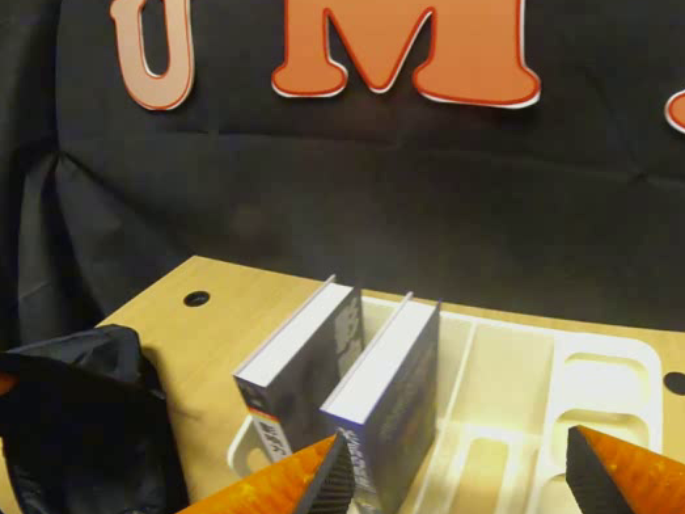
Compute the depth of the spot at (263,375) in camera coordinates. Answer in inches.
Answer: Around 10.9 inches
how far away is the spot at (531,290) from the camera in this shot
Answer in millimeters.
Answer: Around 587 millimeters
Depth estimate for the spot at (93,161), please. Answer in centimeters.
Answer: Around 89.8 centimeters
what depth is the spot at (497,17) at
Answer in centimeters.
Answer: Around 37.2 centimeters
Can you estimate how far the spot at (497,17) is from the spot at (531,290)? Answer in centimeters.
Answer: Around 43.9 centimeters
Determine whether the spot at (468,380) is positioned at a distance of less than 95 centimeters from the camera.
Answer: Yes
